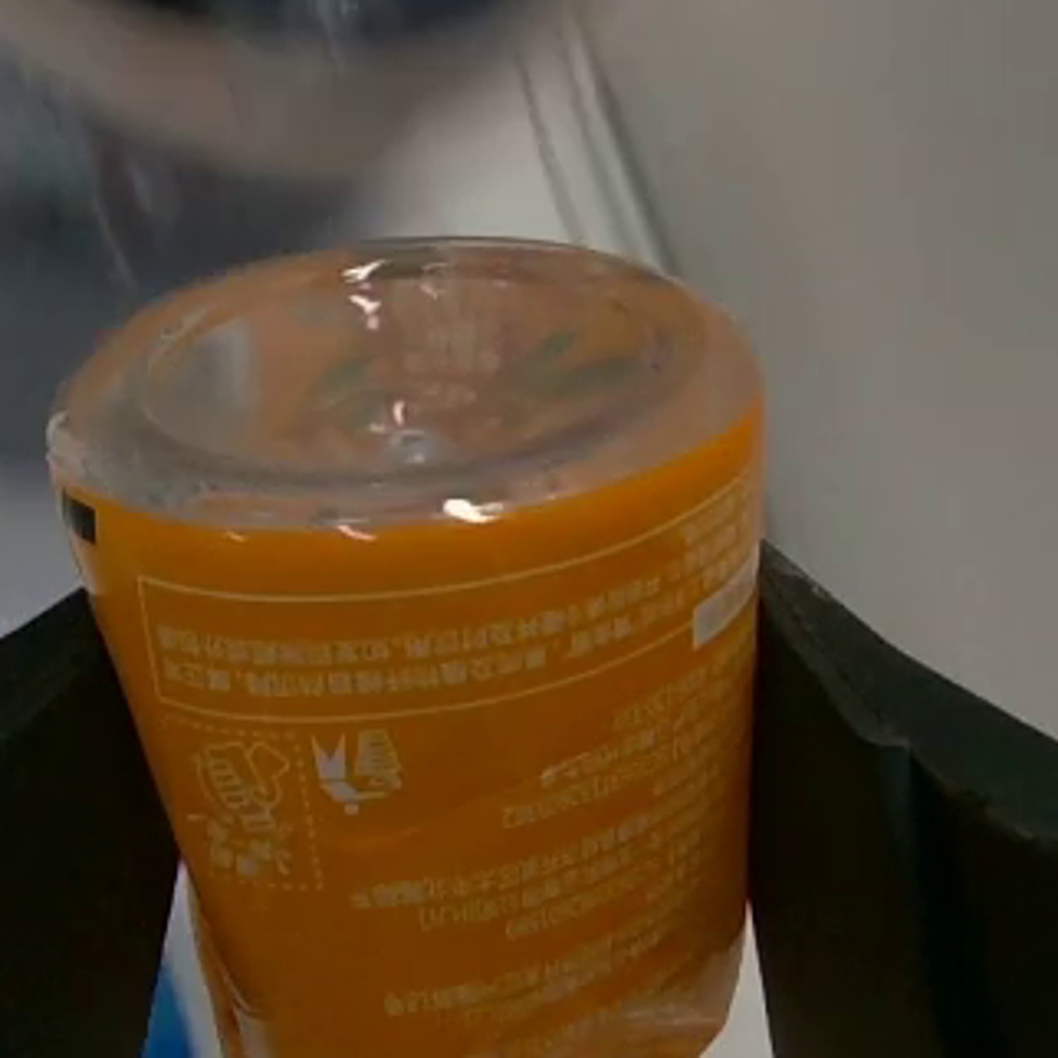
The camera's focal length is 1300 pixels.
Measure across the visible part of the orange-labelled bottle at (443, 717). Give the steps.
True size ≈ 5.1 cm
Edge pixels: (136, 717), (750, 717)
Apparent size = 750 - 136 = 614 px
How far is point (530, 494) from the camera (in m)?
0.086
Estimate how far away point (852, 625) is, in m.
0.112
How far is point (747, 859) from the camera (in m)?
0.120
